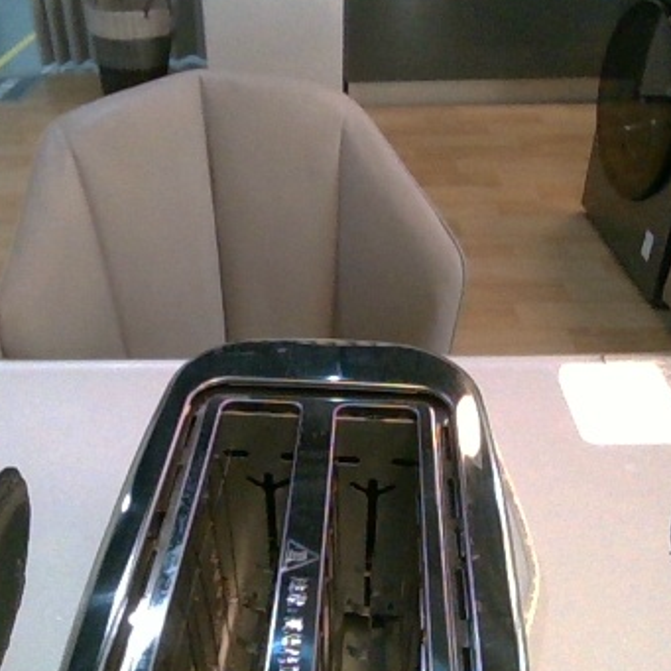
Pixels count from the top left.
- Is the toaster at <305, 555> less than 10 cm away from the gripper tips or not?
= no
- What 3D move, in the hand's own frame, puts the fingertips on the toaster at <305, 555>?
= 0.1 cm left, then 14.1 cm down, then 12.5 cm forward
